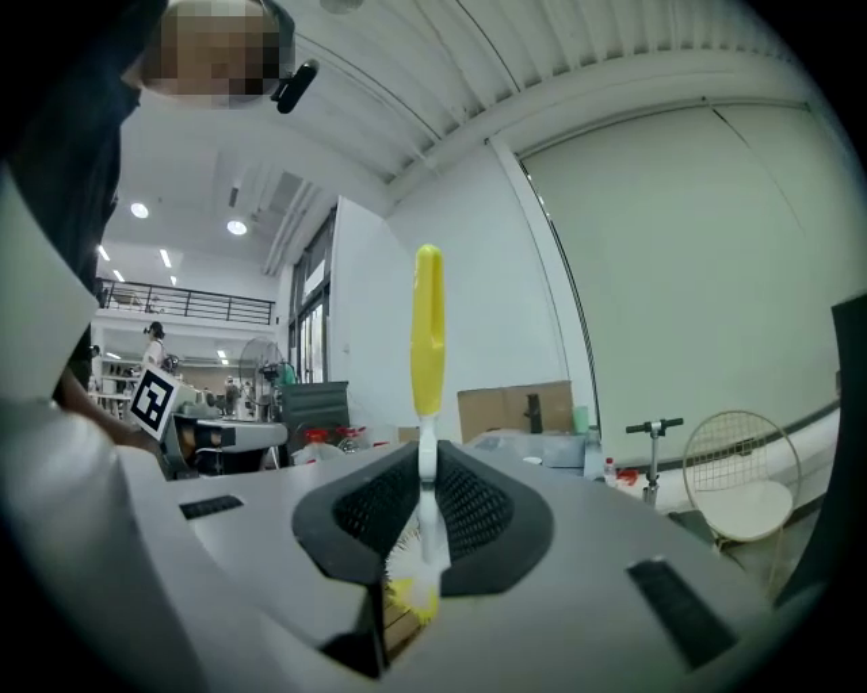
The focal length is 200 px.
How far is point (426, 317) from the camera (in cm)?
10.2
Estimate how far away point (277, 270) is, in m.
5.285
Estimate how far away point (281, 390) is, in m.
1.116
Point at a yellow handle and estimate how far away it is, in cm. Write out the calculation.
Location: (428, 293)
Endpoints: (427, 245), (427, 414)
Apparent size = 414 - 245 = 169 px
Real size: about 9.1 cm
Distance from the camera = focal length * real size / apparent size = 200 * 9.1 / 169 = 10.8 cm
